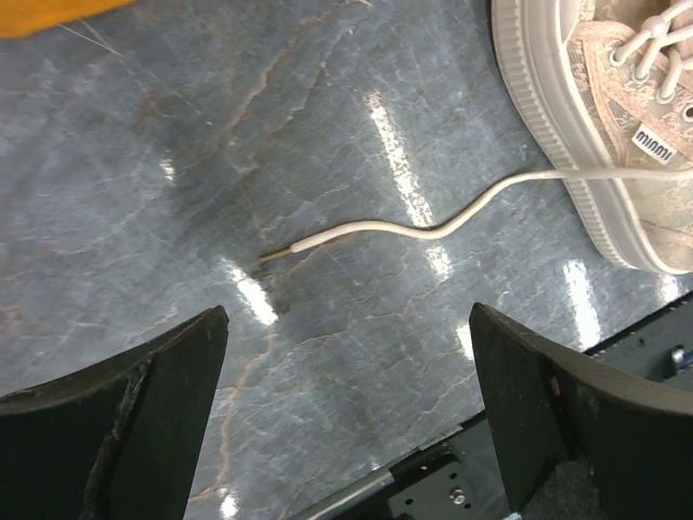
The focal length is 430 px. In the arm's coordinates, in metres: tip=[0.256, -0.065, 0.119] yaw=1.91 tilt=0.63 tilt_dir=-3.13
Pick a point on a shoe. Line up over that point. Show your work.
Shoe: at (598, 78)
Spot straight below the gripper: (309, 243)
Error right in the picture ~ 0.146 m
Error up in the picture ~ 0.089 m
Picture right, in the arm's axes = (cos(yaw), sin(yaw)) = (cos(1.91), sin(1.91)) = (-0.333, 0.943)
Picture up, in the arm's axes = (-sin(yaw), cos(yaw)) = (-0.943, -0.333)
Move = error right * picture right + error up * picture up = 0.146 * (-0.333, 0.943) + 0.089 * (-0.943, -0.333) = (-0.133, 0.108) m
Target = tip + move = (0.256, -0.065) + (-0.133, 0.108) = (0.123, 0.043) m
Distance to move = sqrt((-0.133)**2 + 0.108**2) = 0.171 m
Already lined up (within 0.02 m)? 0.171 >= 0.02, so no
